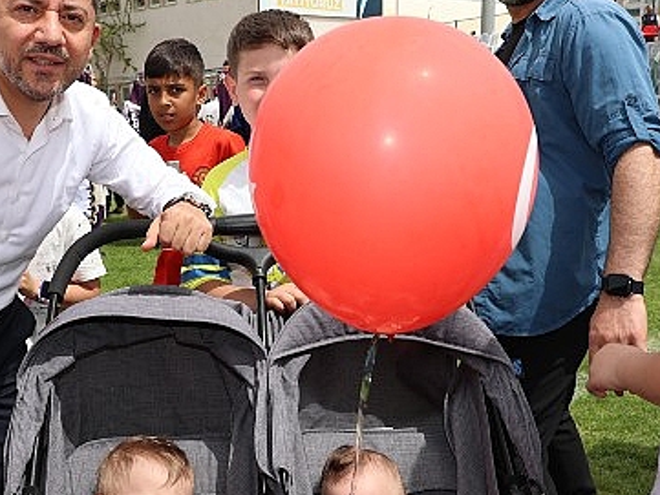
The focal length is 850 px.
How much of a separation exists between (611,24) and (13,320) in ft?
6.83

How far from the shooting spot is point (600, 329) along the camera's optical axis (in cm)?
242

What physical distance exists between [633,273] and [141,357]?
4.76ft

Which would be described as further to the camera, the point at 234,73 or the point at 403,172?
the point at 234,73

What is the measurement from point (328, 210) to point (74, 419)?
1.31 meters

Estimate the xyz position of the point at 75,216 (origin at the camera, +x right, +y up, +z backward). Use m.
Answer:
(-1.29, 0.16, -4.24)

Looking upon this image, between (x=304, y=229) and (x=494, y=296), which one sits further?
(x=494, y=296)

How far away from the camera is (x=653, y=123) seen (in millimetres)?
2502

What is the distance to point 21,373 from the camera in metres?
2.32

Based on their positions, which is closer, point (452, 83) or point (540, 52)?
point (452, 83)

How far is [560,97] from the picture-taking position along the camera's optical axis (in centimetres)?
269

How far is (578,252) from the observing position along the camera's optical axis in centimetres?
274

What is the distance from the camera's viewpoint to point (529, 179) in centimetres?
185

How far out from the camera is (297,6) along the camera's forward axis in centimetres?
3964

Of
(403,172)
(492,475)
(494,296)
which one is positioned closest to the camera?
(403,172)

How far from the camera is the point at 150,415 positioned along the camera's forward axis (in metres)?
2.64

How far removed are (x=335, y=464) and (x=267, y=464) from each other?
323 mm

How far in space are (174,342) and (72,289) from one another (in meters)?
1.28

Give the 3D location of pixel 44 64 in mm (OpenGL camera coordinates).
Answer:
(-798, 512, -2324)

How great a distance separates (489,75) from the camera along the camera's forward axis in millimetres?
1791

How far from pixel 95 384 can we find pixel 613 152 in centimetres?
168

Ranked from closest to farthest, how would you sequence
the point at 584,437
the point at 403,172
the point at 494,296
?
the point at 403,172
the point at 494,296
the point at 584,437

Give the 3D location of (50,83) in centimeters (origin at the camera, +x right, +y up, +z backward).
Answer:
(-79, 47, -236)
